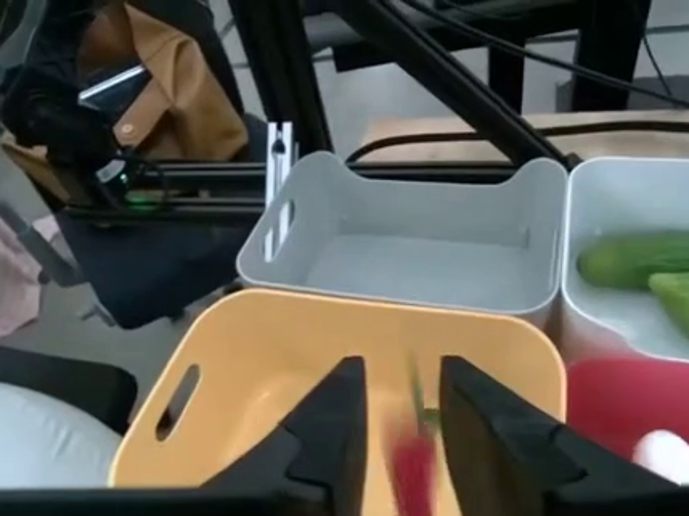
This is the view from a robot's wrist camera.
1. How far are the gripper fingertips from the yellow bin at [267, 343]?
23.6 centimetres
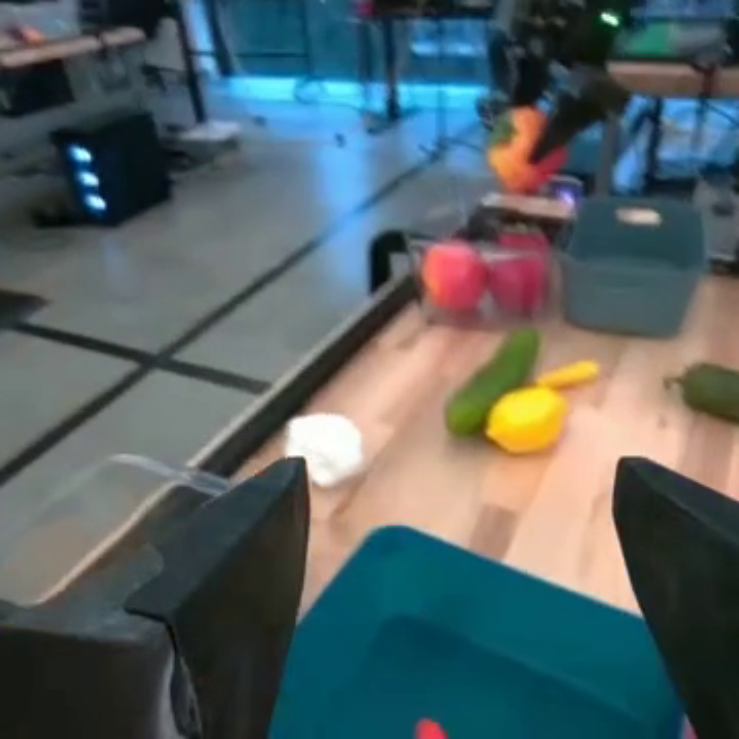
2. How far are the gripper fingertips from the teal bin at [446, 639]?
32.7 centimetres
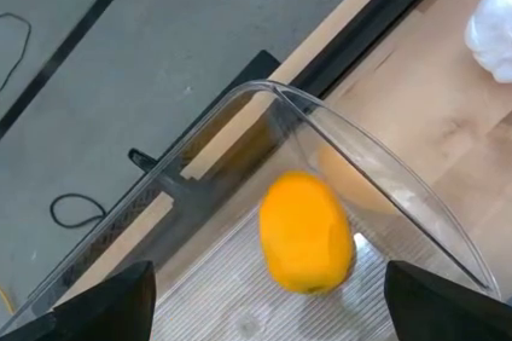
3. How far are the gripper fingertips from the orange fruit at [307, 243]?
11.2 centimetres
